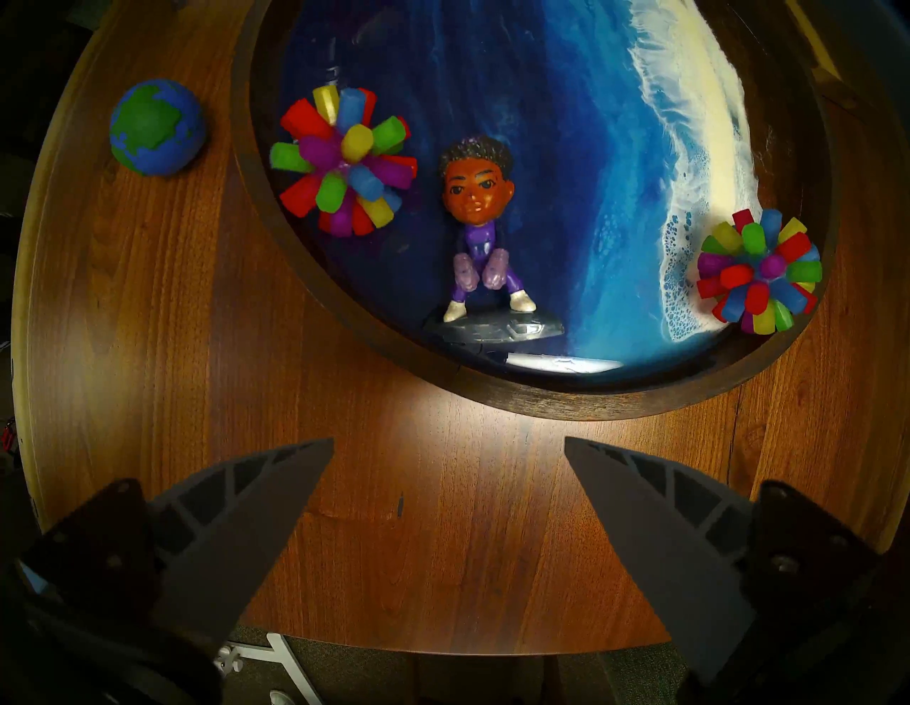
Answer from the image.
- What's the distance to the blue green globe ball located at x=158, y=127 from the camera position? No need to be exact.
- 6 inches
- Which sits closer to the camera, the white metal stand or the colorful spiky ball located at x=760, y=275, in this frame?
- the colorful spiky ball
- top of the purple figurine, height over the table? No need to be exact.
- 2 inches
